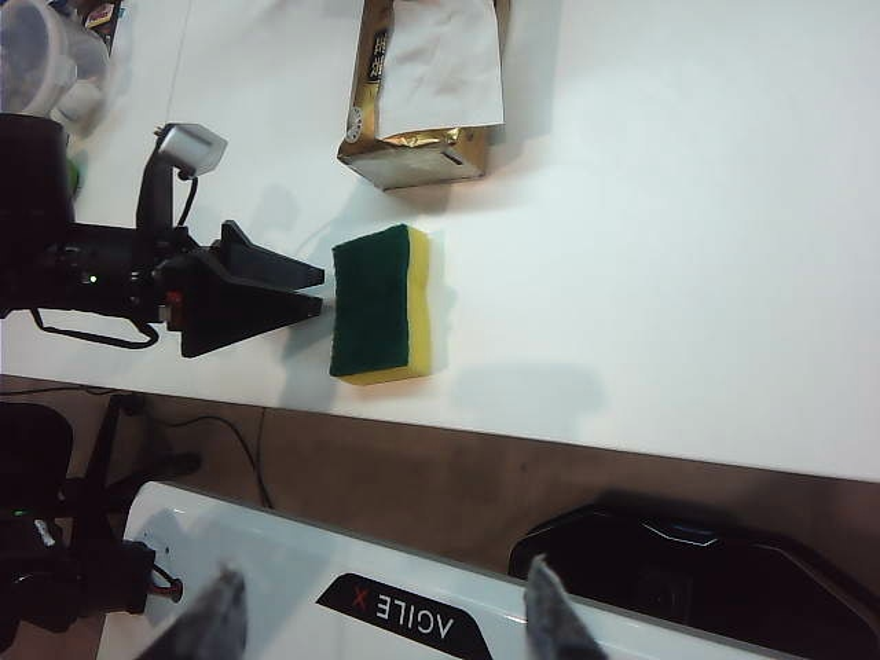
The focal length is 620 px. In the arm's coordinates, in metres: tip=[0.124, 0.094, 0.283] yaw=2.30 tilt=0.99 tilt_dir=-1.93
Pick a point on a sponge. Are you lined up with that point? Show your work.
Sponge: pixel (382, 330)
Going straight down, the gripper lands at: (860, 522)
Error right in the picture ≈ -0.212 m
Error up in the picture ≈ 0.125 m
Picture right, in the arm's axes = (cos(yaw), sin(yaw)) = (cos(2.30), sin(2.30)) = (-0.666, 0.746)
Picture up, in the arm's axes = (-sin(yaw), cos(yaw)) = (-0.746, -0.666)
Move = error right × picture right + error up × picture up = -0.212 × (-0.666, 0.746) + 0.125 × (-0.746, -0.666) = (0.048, -0.241) m
Goal = tip + move = (0.124, 0.094) + (0.048, -0.241) = (0.172, -0.147) m
Distance to move = √(0.048² + (-0.241)²) = 0.246 m
Lined up (within 0.02 m)? 0.246 ≥ 0.02, so no
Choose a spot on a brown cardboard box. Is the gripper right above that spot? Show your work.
Brown cardboard box: pixel (442, 154)
Going straight down, the gripper lands at: (860, 522)
Error right in the picture ≈ -0.154 m
Error up in the picture ≈ 0.234 m
Picture right, in the arm's axes = (cos(yaw), sin(yaw)) = (cos(2.30), sin(2.30)) = (-0.666, 0.746)
Picture up, in the arm's axes = (-sin(yaw), cos(yaw)) = (-0.746, -0.666)
Move = error right × picture right + error up × picture up = -0.154 × (-0.666, 0.746) + 0.234 × (-0.746, -0.666) = (-0.072, -0.271) m
Goal = tip + move = (0.124, 0.094) + (-0.072, -0.271) = (0.052, -0.177) m
Distance to move = √((-0.072)² + (-0.271)²) = 0.280 m
Lined up (within 0.02 m)? 0.280 ≥ 0.02, so no
